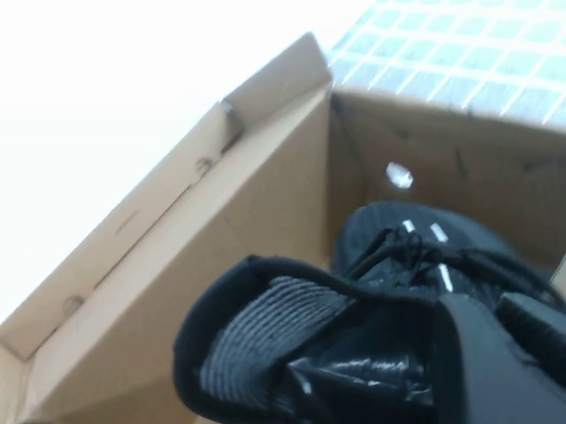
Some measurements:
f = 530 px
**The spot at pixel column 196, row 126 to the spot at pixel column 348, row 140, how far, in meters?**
0.188 meters

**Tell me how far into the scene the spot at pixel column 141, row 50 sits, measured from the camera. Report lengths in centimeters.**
51.4 centimeters

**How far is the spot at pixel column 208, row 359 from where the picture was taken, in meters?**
0.131 meters

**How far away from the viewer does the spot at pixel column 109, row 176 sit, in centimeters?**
53.3 centimeters

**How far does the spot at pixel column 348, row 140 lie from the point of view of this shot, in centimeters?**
43.6 centimeters

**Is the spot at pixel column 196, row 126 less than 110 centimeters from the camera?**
yes

